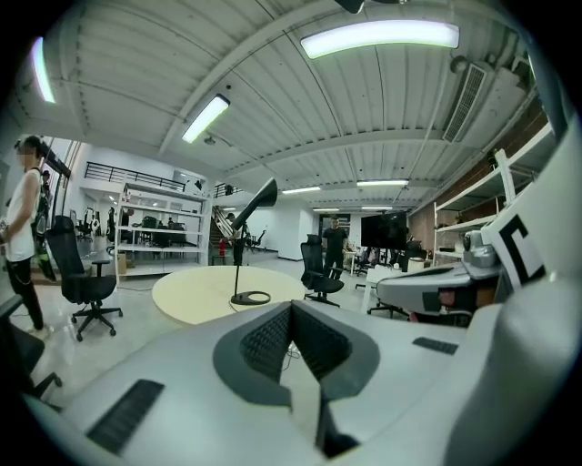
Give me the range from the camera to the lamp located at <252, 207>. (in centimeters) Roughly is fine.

66cm.

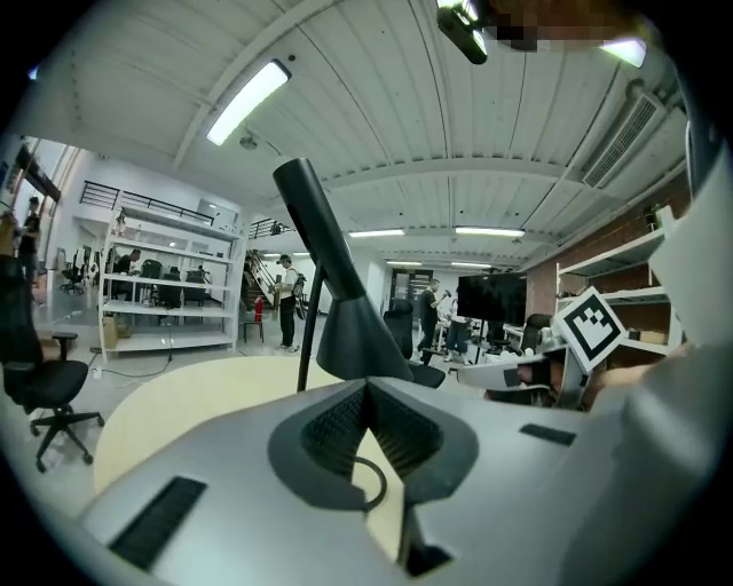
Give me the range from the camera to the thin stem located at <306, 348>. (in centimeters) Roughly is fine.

19cm.

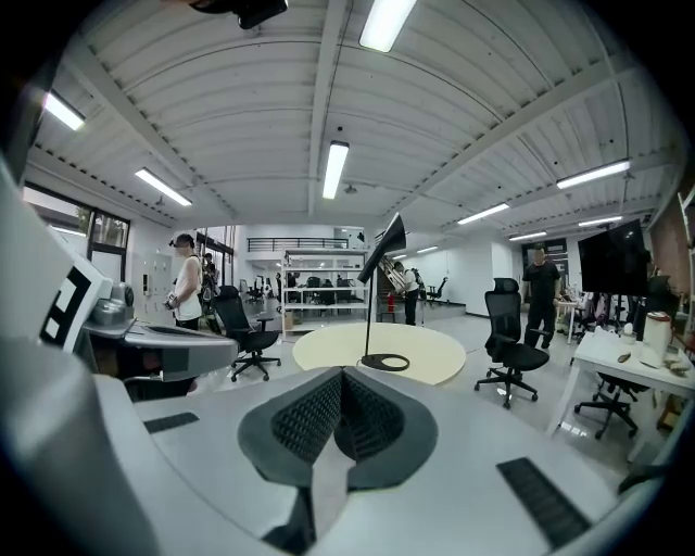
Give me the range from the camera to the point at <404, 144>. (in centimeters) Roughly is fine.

174cm.

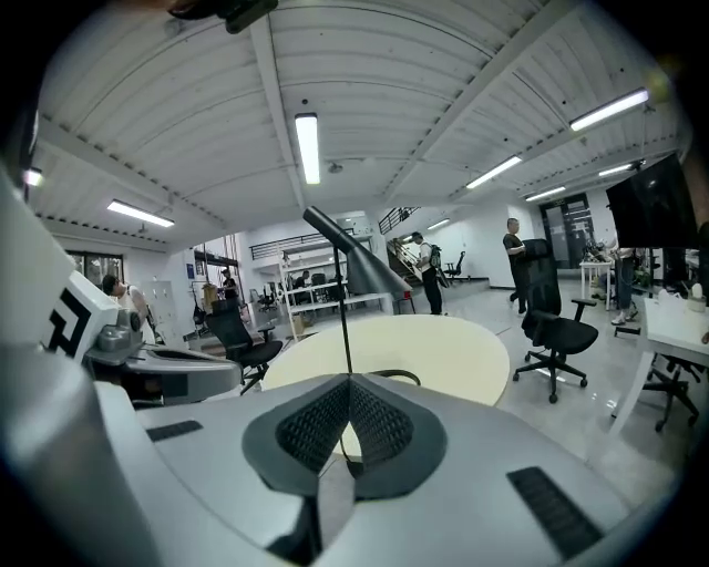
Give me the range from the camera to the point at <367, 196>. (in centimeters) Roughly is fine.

376cm.

